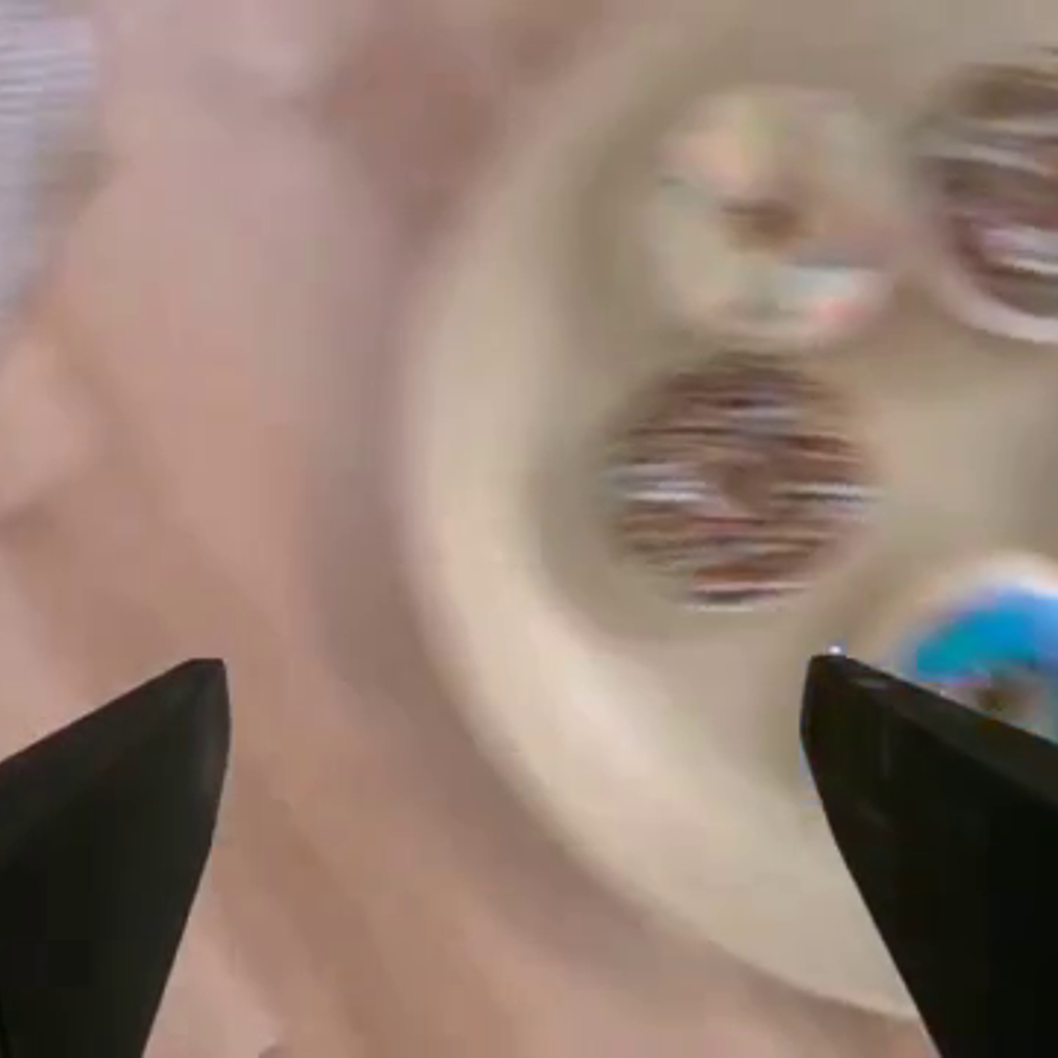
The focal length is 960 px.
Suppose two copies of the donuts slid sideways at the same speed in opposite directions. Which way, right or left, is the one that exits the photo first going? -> right
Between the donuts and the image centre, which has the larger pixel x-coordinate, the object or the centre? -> the object
